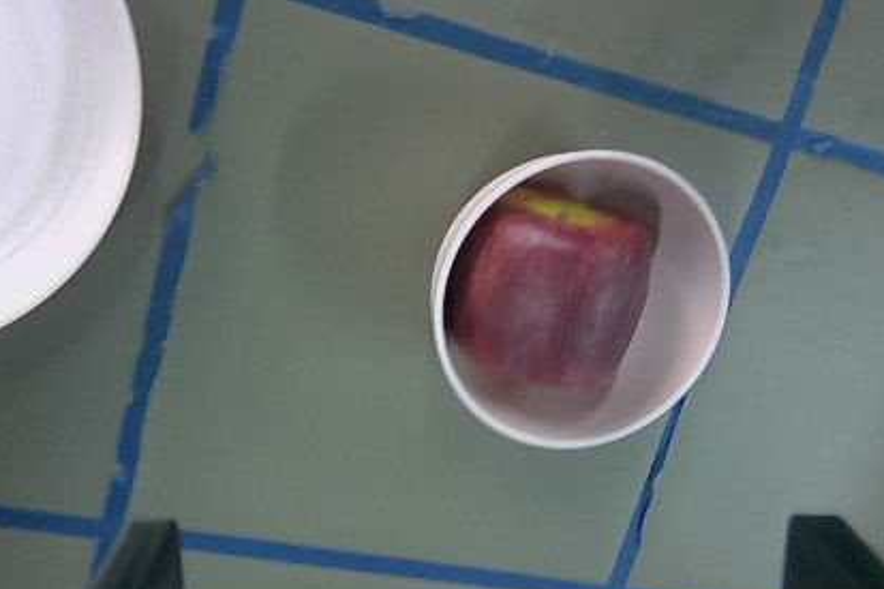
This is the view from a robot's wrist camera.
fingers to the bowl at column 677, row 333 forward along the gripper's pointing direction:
25.4 cm
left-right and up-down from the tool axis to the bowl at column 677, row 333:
9.4 cm to the right; 2.6 cm down
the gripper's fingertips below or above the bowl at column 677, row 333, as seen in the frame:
below
